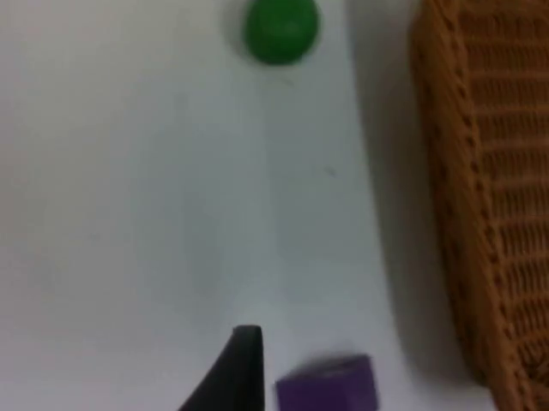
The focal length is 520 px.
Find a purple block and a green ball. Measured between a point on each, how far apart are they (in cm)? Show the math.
Purple block: at (328, 386), depth ≈ 26.7 cm
Green ball: at (280, 29), depth ≈ 28.4 cm
Gap across the image ≈ 18.8 cm
Depth gap = 28.4 − 26.7 = 1.7 cm
Total distance = √(gap across the image² + depth gap²) = √(18.8² + 1.7²) = 18.9 cm
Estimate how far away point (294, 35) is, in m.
0.29
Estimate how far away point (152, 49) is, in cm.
29.1
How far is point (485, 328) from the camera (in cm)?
27.4
